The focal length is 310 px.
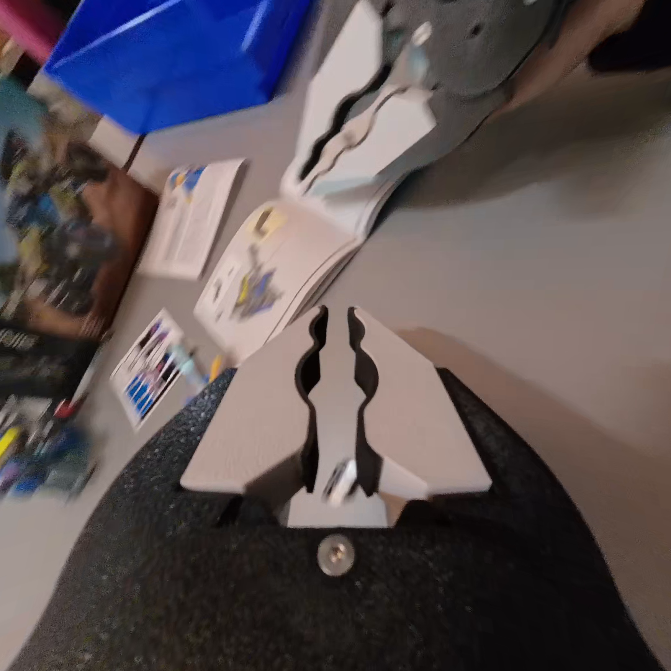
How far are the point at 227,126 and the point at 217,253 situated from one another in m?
0.177

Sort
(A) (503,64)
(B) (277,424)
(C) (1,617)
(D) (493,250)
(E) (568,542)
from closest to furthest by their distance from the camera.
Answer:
(E) (568,542), (B) (277,424), (A) (503,64), (D) (493,250), (C) (1,617)

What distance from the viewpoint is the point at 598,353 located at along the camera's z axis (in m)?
0.151

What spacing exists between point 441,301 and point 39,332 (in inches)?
13.79

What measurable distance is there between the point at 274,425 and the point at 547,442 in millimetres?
142

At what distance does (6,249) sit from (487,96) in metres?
0.364

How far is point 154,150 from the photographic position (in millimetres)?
427

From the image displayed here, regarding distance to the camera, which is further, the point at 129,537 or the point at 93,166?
the point at 93,166

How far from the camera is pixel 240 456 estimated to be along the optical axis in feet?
0.227

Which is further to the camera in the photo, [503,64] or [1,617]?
[1,617]

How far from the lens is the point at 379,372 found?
94 mm

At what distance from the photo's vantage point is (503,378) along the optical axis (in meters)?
0.166

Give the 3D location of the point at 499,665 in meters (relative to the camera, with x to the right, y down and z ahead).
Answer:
(0.021, 0.042, 0.038)

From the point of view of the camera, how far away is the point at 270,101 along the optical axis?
34.7cm

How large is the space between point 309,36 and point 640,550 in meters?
0.506

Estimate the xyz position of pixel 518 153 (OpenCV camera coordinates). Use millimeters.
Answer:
(121, -119, 204)

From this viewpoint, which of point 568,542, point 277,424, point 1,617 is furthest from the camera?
point 1,617

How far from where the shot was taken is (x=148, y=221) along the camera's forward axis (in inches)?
14.29

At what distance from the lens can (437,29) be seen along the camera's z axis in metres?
0.133

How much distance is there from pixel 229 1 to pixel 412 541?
63.5 centimetres

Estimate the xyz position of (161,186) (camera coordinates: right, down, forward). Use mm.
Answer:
(-213, -181, 388)

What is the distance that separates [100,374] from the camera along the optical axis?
31.8 cm

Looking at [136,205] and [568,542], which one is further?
[136,205]
